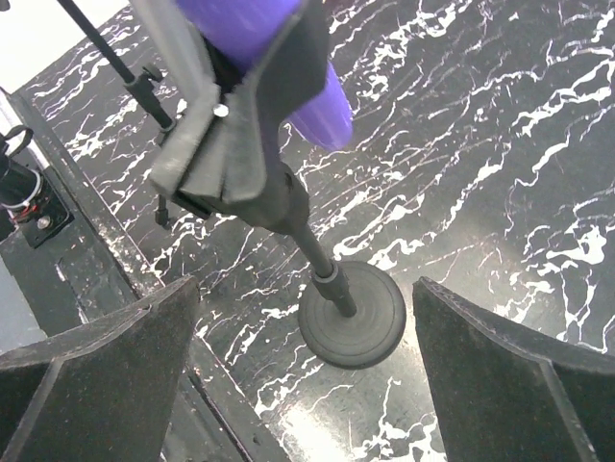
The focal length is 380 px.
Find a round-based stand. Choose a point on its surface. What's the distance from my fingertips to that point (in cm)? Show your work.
Where the fingertips would meet: pixel (304, 285), depth ≈ 14.9 cm
Round-based stand: pixel (356, 342), depth ≈ 36.2 cm
Forward = object depth - fingertip depth = 36.2 - 14.9 = 21.3 cm
Right of the fingertips ≈ 4.8 cm
Down from the fingertips ≈ 8.3 cm
Total distance = √(forward² + right² + down²) = √(21.3² + 4.8² + 8.3²) = 23.4 cm
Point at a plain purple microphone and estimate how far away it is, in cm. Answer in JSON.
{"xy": [242, 28], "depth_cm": 11.0}
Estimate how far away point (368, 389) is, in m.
0.359
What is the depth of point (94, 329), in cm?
9.1
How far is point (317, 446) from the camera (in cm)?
35.0
